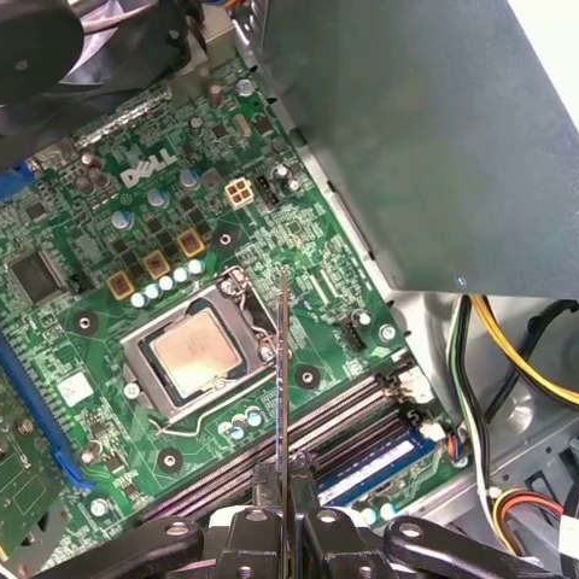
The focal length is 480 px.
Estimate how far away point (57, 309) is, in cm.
21.9
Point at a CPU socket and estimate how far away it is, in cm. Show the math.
Pixel: (210, 344)
Edges: (141, 389), (264, 309)
Apparent size = √((264 - 141)² + (389 - 309)²) = 147 px
Physical size ≈ 6.7 cm
Depth = focal length · physical size / apparent size = 480 · 6.7 / 147 = 21.9 cm
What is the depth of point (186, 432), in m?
0.223
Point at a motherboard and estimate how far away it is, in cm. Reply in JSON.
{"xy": [74, 325], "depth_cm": 22.0}
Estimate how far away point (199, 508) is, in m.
0.220
